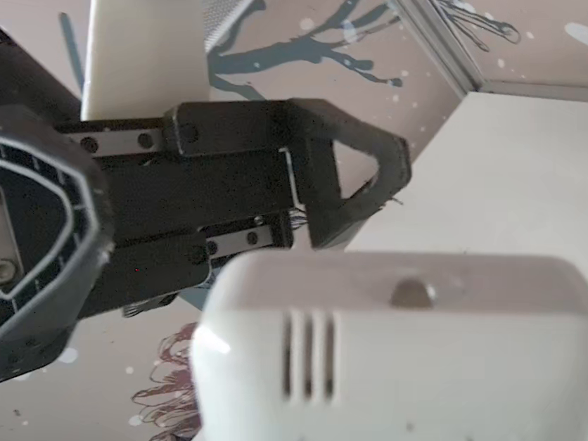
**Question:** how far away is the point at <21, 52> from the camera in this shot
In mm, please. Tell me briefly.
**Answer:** The depth of the point at <21, 52> is 257 mm.

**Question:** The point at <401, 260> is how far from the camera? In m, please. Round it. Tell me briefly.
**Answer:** Relative to the camera, the point at <401, 260> sits at a depth of 0.06 m.

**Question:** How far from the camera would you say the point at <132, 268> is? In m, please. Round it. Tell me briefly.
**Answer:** Seen from the camera, the point at <132, 268> lies at a depth of 0.19 m.

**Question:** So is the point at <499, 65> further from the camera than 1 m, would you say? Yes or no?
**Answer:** no

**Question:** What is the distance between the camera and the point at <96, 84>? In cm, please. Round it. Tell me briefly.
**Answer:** The z-distance from the camera to the point at <96, 84> is 21 cm.

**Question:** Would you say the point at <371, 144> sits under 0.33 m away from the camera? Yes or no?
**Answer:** yes

